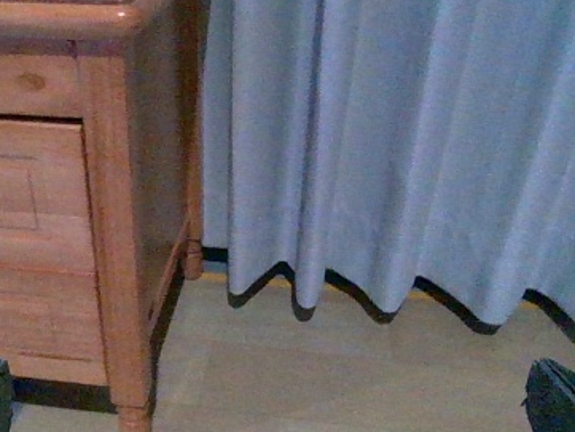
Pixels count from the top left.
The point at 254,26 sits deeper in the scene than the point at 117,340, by 0.166 metres.
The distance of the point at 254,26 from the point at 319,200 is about 0.251 metres.
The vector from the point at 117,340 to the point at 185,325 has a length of 0.339 metres.
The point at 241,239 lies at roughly 0.928 metres from the camera.
